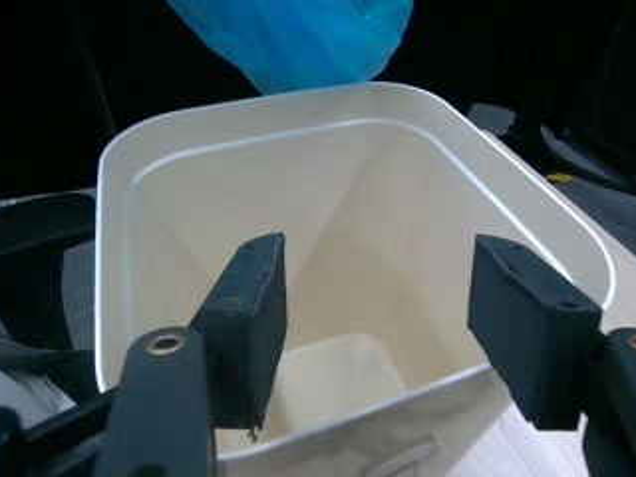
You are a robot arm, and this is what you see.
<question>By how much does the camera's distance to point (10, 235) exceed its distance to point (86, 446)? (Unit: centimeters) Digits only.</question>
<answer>42.5</answer>
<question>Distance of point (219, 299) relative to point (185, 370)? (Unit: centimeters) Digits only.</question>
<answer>1.5</answer>
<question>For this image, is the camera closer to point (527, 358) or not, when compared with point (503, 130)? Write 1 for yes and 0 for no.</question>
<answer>1</answer>
